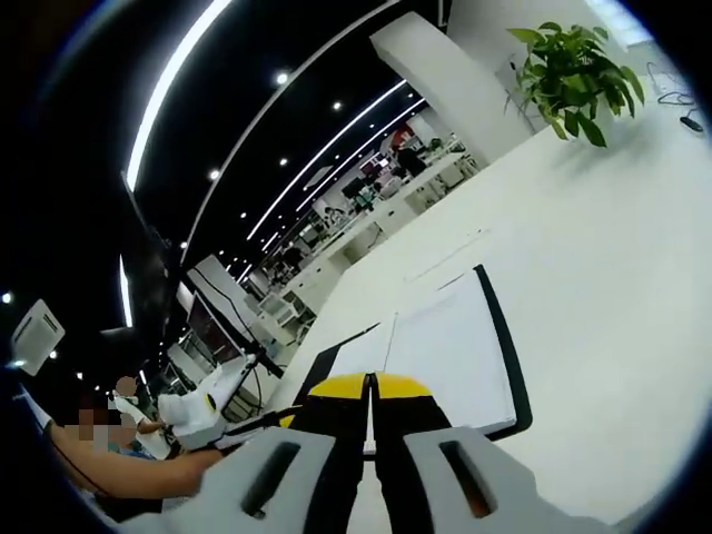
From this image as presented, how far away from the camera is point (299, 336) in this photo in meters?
3.50

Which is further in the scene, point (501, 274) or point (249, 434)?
point (501, 274)

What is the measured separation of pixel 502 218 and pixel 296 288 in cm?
287.8

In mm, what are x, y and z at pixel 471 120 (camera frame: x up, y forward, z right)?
(1688, 2022, 1171)

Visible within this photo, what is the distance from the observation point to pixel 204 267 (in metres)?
4.26

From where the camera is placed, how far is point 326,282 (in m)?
2.90

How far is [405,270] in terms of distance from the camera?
671 millimetres

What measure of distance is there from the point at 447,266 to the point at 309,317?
327.2 cm

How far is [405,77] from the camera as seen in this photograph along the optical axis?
224.6cm

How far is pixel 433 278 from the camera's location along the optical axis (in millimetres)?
512

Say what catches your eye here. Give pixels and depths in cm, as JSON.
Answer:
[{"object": "folder", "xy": [452, 355], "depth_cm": 27.7}]

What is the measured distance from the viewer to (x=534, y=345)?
7.97 inches

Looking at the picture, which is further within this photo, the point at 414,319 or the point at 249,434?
the point at 414,319

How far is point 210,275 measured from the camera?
4304 mm

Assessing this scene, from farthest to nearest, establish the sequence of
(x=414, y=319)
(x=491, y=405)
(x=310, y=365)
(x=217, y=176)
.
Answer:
(x=217, y=176), (x=310, y=365), (x=414, y=319), (x=491, y=405)

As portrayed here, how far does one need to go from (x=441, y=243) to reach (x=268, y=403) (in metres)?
0.70

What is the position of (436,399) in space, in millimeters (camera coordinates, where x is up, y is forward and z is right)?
(-148, 236, 82)

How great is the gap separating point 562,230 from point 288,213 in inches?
248.60
